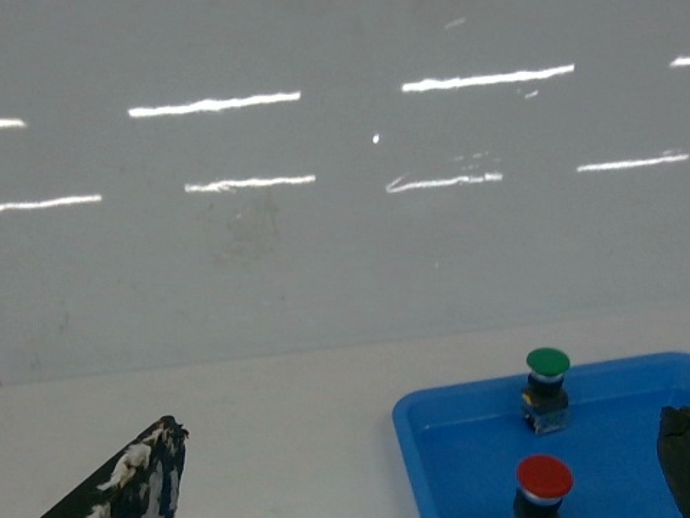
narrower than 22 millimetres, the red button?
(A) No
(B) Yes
A
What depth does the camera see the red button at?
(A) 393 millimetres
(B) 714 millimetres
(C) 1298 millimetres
A
